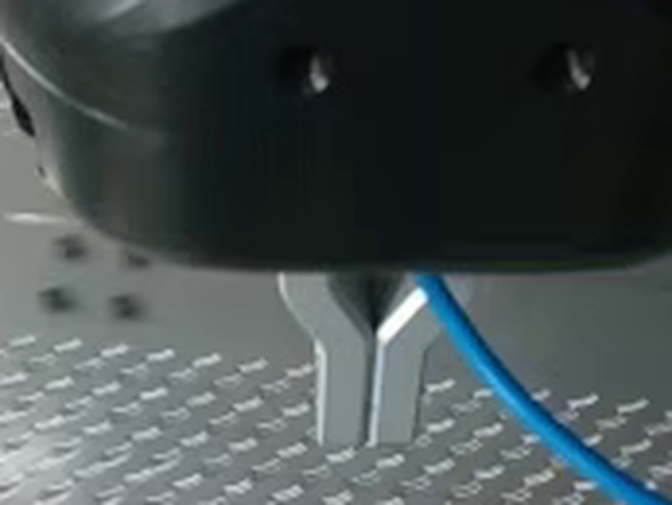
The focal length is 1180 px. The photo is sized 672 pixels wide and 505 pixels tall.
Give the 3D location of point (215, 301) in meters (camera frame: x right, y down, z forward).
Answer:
(-0.053, 0.021, 0.520)

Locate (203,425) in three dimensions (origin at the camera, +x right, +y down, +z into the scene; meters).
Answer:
(-0.054, 0.071, 0.479)

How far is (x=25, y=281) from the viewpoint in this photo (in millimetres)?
521

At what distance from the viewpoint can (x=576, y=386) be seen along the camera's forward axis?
0.502 meters

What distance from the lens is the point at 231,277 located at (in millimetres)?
529

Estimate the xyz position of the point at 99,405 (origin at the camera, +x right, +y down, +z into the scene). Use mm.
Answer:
(-98, 63, 481)

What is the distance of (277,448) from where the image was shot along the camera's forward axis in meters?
0.473

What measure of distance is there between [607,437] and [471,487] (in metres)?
0.063

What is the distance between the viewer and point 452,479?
46.9 cm

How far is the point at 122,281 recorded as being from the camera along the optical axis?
52.4 cm

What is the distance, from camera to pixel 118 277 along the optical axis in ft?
1.723

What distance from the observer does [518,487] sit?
0.469 metres

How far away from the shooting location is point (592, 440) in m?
0.486
